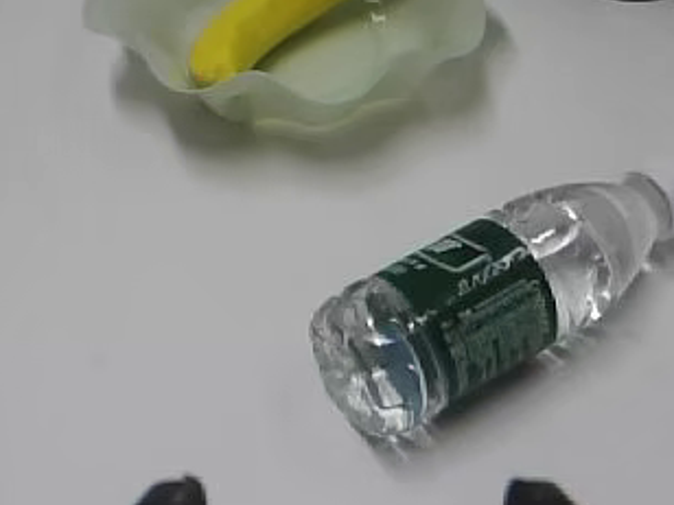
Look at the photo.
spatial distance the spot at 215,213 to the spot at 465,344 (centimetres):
17.4
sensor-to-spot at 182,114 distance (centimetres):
55.7
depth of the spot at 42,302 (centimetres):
47.2
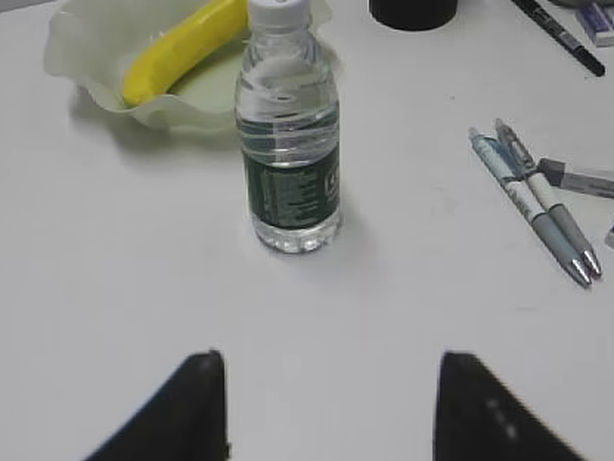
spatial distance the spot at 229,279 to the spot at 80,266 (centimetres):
9.6
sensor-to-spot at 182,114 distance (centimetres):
50.2
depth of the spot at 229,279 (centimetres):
44.7
